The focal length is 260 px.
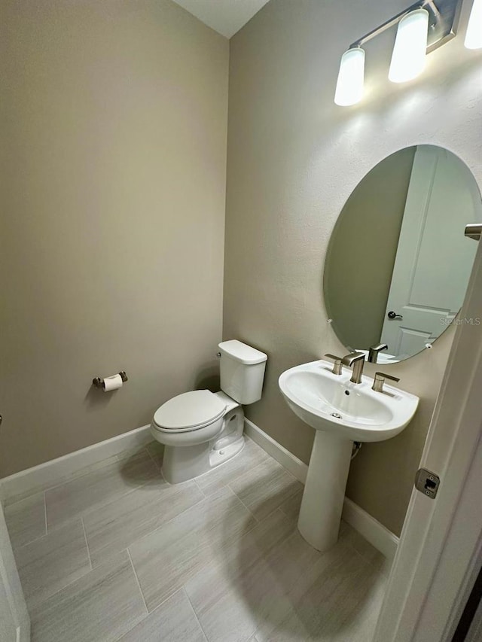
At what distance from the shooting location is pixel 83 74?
4.16 feet

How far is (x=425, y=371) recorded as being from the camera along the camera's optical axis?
1.03 m

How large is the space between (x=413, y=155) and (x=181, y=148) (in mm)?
1274

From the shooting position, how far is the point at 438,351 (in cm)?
98

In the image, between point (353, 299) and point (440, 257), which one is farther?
point (353, 299)

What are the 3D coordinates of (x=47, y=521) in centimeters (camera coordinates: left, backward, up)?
(100, -135, -103)

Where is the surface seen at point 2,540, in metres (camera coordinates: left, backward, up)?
(0.72, -0.79, -0.66)

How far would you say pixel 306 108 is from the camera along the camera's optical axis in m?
1.31

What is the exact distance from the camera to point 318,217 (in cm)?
132

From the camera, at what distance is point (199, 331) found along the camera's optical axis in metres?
2.01

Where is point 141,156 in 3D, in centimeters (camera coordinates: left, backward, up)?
(57, -150, 94)

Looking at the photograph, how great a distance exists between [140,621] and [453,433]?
4.30ft

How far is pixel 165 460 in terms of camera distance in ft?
5.24

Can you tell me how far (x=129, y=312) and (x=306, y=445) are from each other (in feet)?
4.45

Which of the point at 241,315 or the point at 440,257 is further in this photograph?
the point at 241,315

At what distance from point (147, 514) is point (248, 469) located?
2.07 ft

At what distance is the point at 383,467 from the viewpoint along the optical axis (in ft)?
3.99

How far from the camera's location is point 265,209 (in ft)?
5.22

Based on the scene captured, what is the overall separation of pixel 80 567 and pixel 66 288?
4.29ft

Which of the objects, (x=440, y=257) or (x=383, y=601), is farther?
(x=440, y=257)

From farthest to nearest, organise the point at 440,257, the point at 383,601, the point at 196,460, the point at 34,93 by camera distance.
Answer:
the point at 196,460 > the point at 34,93 > the point at 440,257 > the point at 383,601

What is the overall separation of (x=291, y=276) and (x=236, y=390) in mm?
839

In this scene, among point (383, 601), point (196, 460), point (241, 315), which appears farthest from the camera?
point (241, 315)
